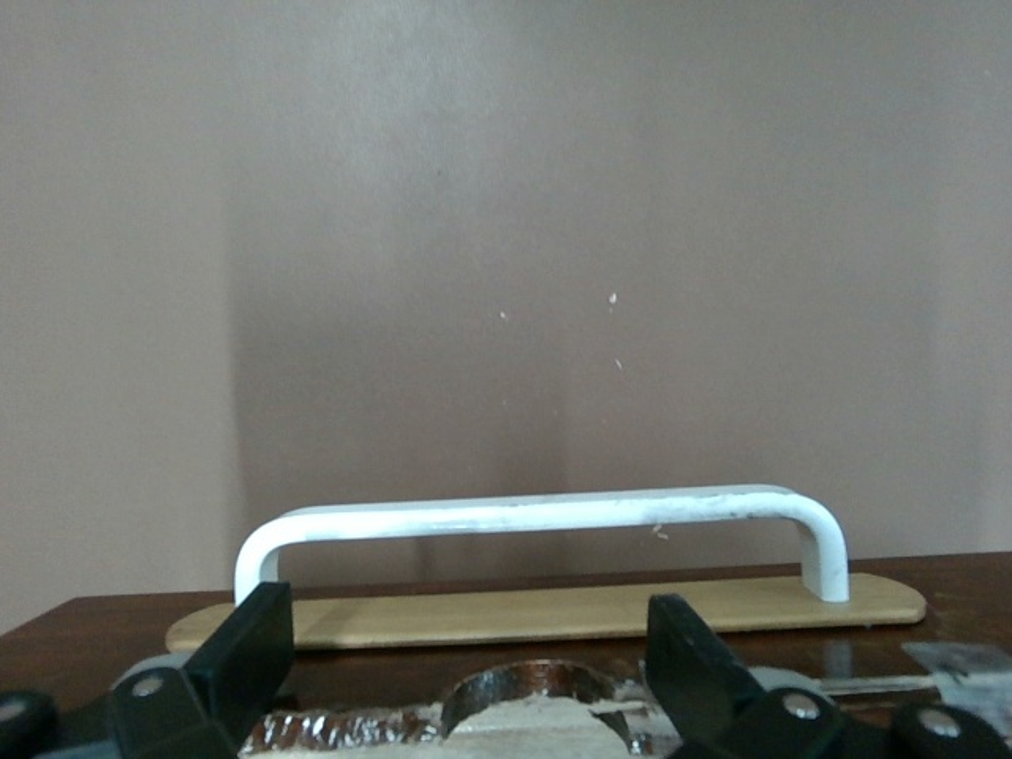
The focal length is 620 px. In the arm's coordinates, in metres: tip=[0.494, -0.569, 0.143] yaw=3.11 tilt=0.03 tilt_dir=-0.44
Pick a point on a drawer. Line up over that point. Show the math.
Drawer: pixel (538, 607)
Where the gripper would land: (500, 484)
Error right in the picture ≈ 0.018 m
Error up in the picture ≈ -0.005 m
Picture right, in the arm's axes = (cos(yaw), sin(yaw)) = (cos(3.11), sin(3.11)) = (-1.000, 0.032)
Picture up, in the arm's axes = (-sin(yaw), cos(yaw)) = (-0.032, -1.000)
Move = error right * picture right + error up * picture up = 0.018 * (-1.000, 0.032) + (-0.005) * (-0.032, -1.000) = (-0.018, 0.006) m
Goal = tip + move = (0.494, -0.569) + (-0.018, 0.006) = (0.476, -0.563) m
Length of the move = sqrt((-0.018)^2 + 0.006^2) = 0.019 m
Lined up to begin with (within 0.02 m)? 0.019 < 0.02, so yes
